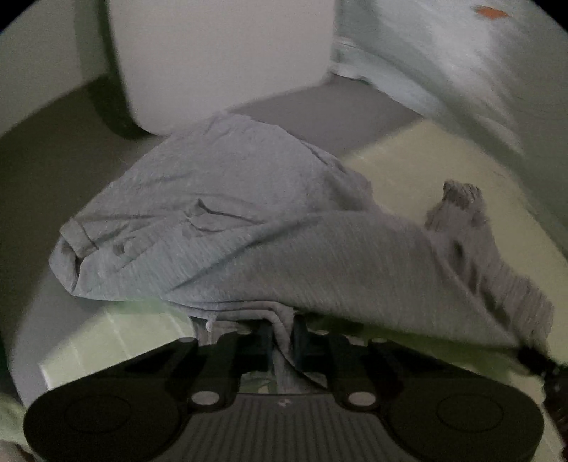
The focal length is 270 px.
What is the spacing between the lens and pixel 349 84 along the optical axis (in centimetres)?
39.3

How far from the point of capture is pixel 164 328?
16.5 cm

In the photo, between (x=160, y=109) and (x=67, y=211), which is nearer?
(x=67, y=211)

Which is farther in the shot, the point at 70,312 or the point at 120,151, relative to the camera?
the point at 120,151

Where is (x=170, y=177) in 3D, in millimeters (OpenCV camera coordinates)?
(-111, -74, 231)

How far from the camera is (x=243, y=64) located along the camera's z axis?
0.333 meters

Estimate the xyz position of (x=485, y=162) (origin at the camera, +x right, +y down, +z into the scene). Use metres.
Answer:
(0.337, -0.156, 0.333)

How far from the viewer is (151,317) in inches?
6.59

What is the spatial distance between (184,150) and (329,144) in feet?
0.532

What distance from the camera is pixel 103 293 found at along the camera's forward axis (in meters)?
0.164

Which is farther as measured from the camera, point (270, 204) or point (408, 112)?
point (408, 112)

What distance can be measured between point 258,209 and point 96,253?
140mm

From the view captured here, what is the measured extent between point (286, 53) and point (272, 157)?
28.5 centimetres

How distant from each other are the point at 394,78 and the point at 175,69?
0.400 m

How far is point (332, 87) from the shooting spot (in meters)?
0.375

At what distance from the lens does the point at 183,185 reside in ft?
0.743

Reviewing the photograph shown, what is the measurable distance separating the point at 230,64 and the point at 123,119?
0.178 meters

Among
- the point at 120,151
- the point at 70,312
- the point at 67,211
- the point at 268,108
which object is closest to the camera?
the point at 70,312

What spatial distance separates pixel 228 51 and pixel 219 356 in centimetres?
40.3

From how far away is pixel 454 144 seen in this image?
33.8 centimetres

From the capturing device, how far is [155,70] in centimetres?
25.1

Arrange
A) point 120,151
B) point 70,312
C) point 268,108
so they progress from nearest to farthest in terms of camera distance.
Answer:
point 70,312 < point 120,151 < point 268,108

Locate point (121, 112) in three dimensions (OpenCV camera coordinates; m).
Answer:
(-0.232, -0.201, 0.281)
